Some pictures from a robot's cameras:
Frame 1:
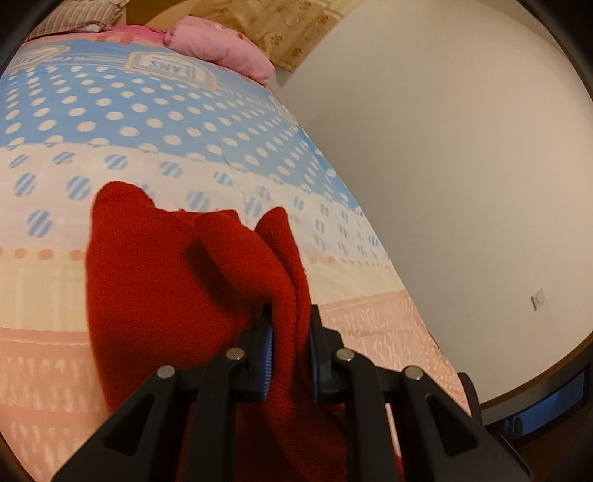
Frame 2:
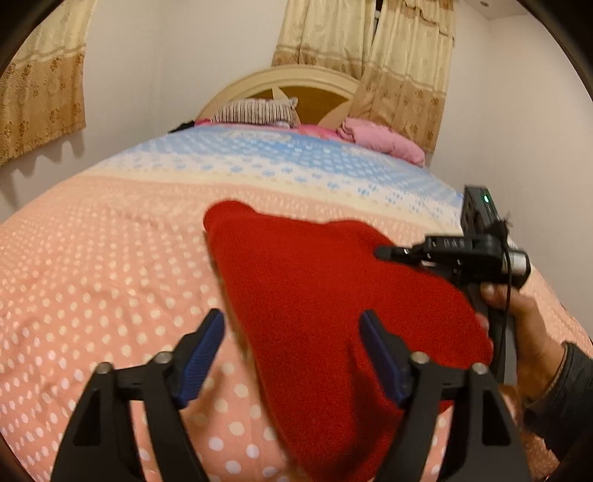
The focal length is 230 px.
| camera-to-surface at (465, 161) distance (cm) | 159.7 |
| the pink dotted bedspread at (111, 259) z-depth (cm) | 20.5 |
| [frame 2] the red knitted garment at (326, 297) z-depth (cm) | 16.2 |
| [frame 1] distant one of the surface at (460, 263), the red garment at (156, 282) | surface at (460, 263) |
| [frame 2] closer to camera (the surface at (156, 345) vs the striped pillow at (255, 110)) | surface at (156, 345) |
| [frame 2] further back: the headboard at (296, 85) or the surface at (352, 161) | headboard at (296, 85) |
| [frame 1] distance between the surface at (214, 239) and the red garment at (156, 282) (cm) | 5.4 |
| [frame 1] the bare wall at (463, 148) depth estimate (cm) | 88.0 |
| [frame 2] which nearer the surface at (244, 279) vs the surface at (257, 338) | surface at (257, 338) |
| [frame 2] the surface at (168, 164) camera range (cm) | 48.9 |
